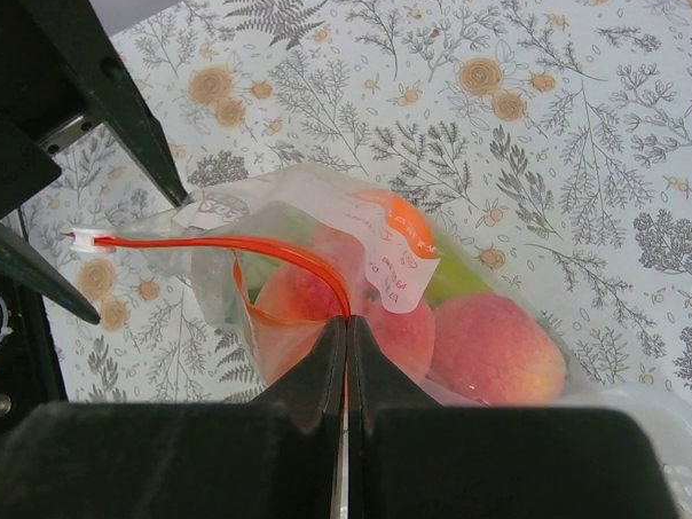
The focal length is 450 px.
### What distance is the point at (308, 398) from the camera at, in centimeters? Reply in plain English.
From where the picture was taken, the point at (308, 398) is about 8.1 cm away.

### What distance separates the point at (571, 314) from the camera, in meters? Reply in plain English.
Relative to the camera, the point at (571, 314) sits at a depth of 0.351 m.

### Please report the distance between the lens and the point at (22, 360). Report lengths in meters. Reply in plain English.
The camera sees the point at (22, 360) at a depth of 0.404 m.

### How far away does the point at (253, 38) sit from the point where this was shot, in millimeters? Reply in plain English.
From where the picture was taken, the point at (253, 38) is about 467 mm away.

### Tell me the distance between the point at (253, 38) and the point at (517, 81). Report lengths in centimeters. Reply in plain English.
The point at (517, 81) lies at a distance from the point at (253, 38) of about 26.6 cm.

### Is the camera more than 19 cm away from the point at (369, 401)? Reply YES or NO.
NO

